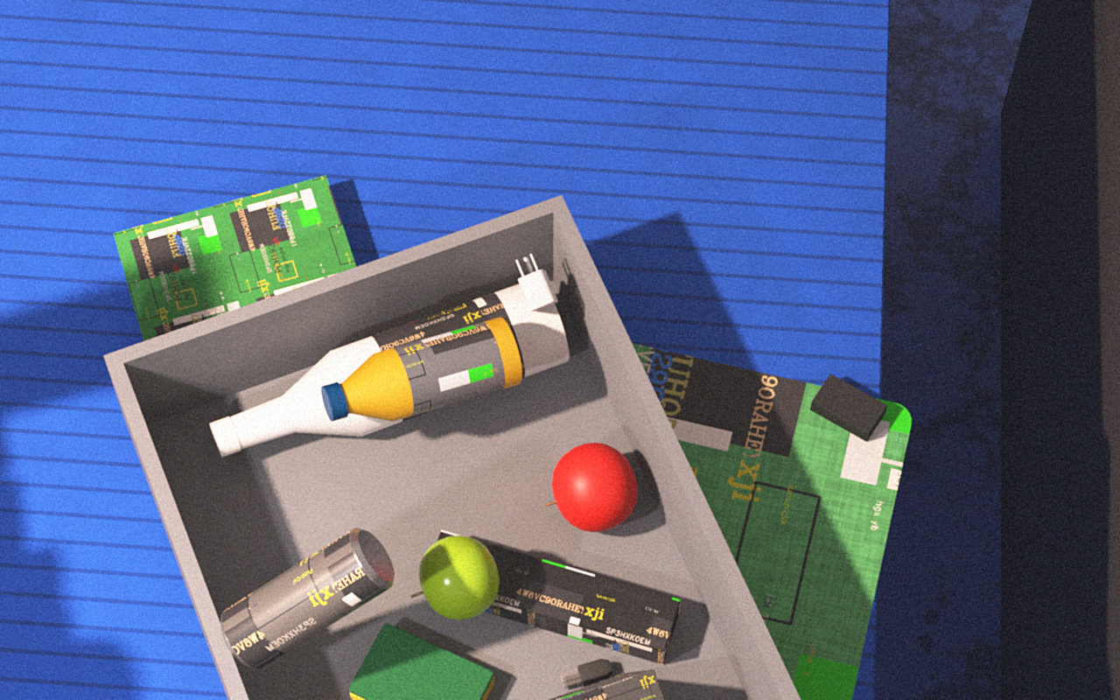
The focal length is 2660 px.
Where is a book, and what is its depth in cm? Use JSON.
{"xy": [232, 255], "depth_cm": 229.3}
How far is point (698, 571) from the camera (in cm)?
214.9
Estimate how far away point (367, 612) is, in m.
2.171
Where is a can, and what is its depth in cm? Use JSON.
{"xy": [307, 598], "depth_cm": 200.4}
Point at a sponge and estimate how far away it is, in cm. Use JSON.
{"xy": [417, 671], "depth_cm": 212.1}
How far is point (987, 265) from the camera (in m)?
3.363
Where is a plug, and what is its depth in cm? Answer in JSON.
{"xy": [536, 286], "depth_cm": 218.5}
